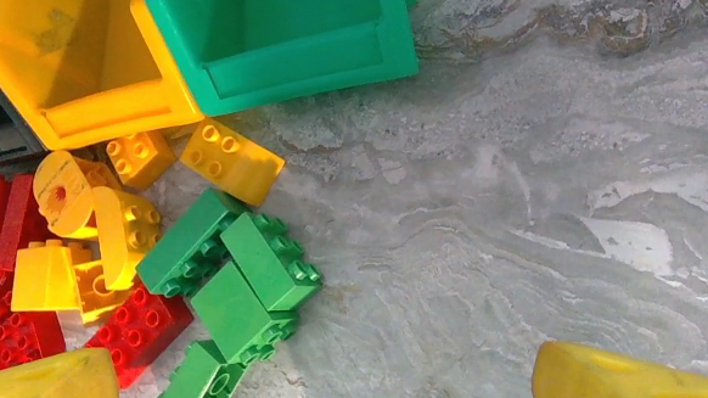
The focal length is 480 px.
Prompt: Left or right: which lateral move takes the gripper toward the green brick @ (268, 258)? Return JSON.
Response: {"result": "left"}

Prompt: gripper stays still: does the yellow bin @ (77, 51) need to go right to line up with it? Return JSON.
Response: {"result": true}

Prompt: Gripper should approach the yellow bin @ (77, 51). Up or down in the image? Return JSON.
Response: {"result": "up"}

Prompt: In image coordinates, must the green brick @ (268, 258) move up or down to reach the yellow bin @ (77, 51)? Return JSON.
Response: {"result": "up"}

